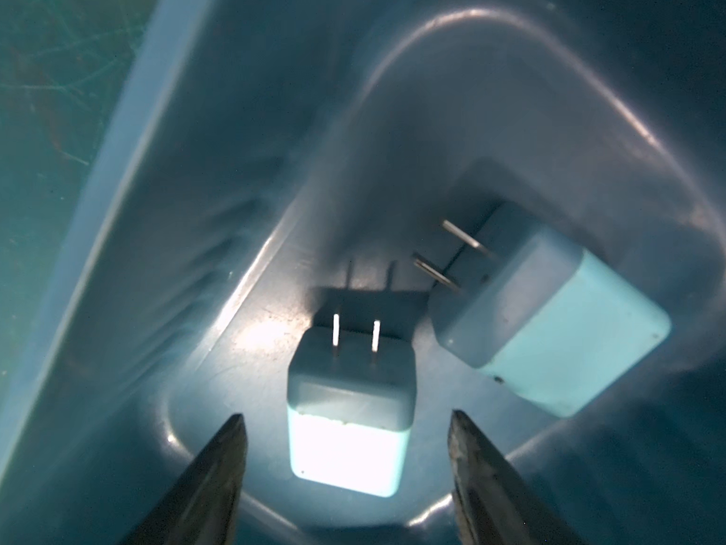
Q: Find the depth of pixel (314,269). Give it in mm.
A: I'd say 118 mm.
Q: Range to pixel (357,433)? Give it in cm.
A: 10.3 cm.
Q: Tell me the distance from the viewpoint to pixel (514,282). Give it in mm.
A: Close to 87 mm.
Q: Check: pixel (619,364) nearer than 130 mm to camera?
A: yes
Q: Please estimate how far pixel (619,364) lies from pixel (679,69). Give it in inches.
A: Estimated: 2.9 in.
